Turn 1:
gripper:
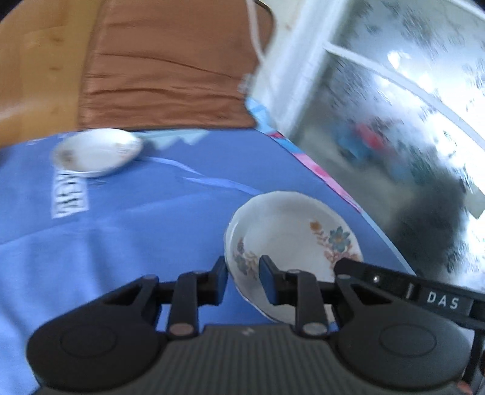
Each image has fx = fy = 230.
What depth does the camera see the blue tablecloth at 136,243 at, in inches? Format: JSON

{"estimate_in": 6.9}

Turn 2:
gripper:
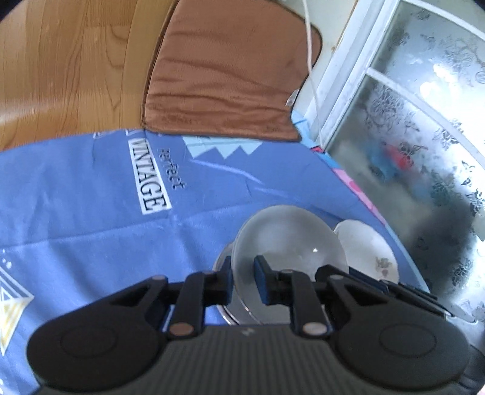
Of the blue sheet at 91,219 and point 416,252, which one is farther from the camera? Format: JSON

{"estimate": "point 416,252"}

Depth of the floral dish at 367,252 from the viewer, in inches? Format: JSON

{"estimate_in": 10.6}

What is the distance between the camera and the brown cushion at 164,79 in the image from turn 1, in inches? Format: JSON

{"estimate_in": 14.0}

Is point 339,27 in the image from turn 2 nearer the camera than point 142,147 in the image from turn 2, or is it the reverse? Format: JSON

{"estimate": "point 142,147 in the image from turn 2"}

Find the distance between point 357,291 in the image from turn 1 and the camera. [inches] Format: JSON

{"estimate_in": 3.3}

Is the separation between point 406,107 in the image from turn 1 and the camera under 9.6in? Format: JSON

{"estimate": false}

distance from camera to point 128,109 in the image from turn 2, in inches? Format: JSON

{"estimate_in": 14.1}

